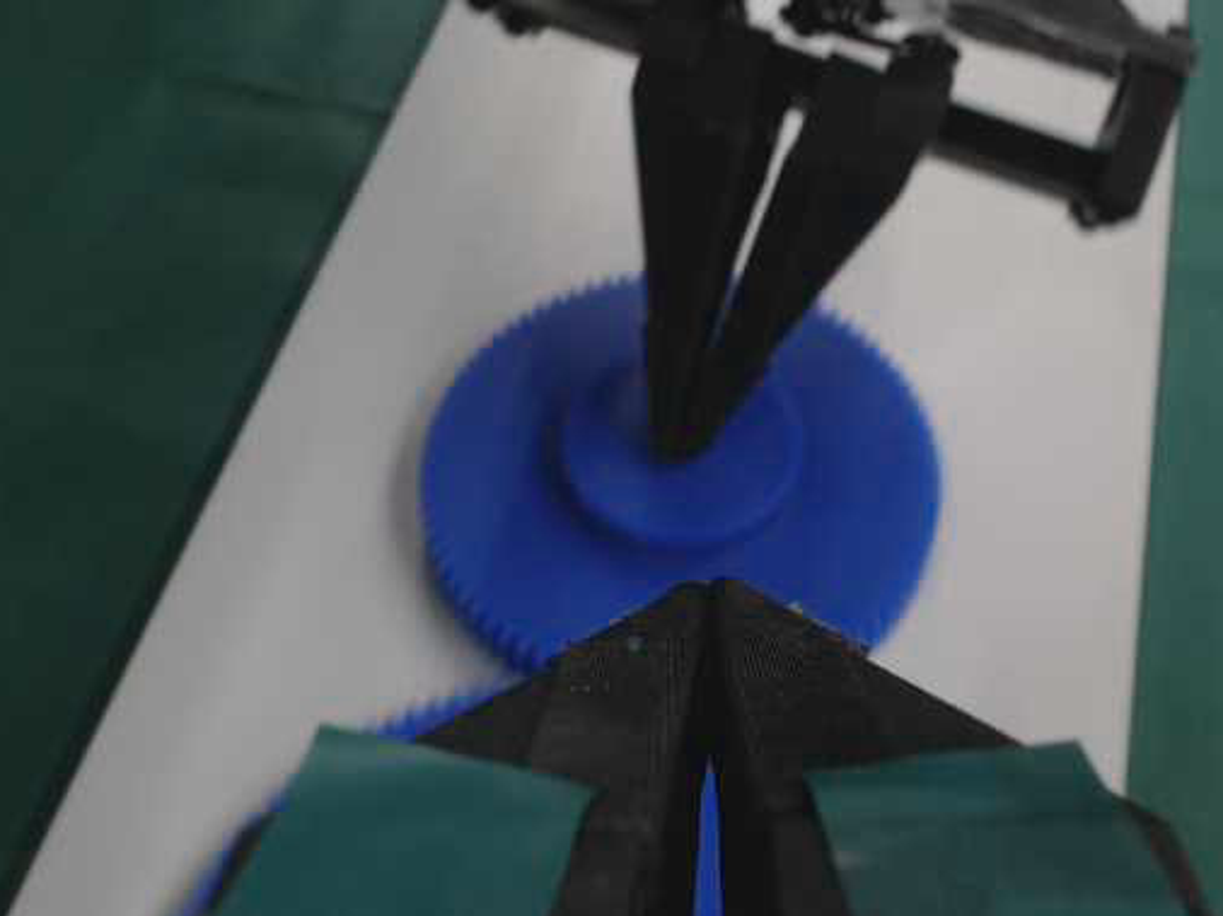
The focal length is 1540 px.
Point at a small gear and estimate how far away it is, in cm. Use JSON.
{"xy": [880, 484], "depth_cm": 36.0}
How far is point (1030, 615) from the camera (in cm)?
35.3
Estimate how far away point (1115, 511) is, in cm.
37.2
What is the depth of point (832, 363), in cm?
37.9
